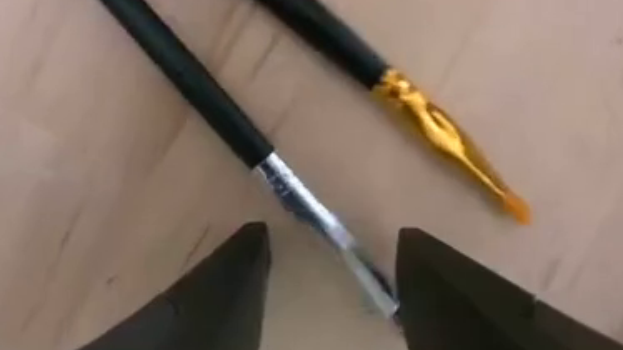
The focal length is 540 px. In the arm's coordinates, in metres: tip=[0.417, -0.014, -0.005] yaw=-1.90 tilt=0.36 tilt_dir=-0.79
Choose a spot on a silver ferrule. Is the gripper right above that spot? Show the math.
Silver ferrule: at (310, 209)
Where the gripper would land: (337, 282)
Error right in the picture ≈ -0.006 m
Error up in the picture ≈ 0.015 m
Picture right, in the arm's axes = (cos(yaw), sin(yaw)) = (cos(-1.90), sin(-1.90)) = (-0.323, -0.946)
Picture up, in the arm's axes = (-sin(yaw), cos(yaw)) = (0.946, -0.323)
Move = error right × picture right + error up × picture up = -0.006 × (-0.323, -0.946) + 0.015 × (0.946, -0.323) = (0.016, 0.001) m
Goal = tip + move = (0.417, -0.014) + (0.016, 0.001) = (0.433, -0.013) m
Length of the move = √(0.016² + 0.001²) = 0.016 m
Lined up (within 0.02 m)? 0.016 < 0.02, so yes
